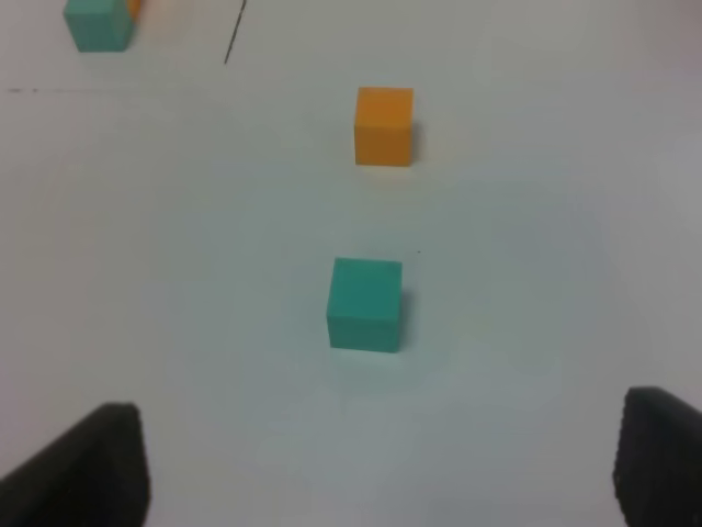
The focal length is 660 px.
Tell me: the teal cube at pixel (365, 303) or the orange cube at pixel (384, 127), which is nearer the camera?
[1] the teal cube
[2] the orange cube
1
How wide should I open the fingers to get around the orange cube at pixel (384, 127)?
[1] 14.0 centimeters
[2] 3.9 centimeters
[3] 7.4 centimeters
2
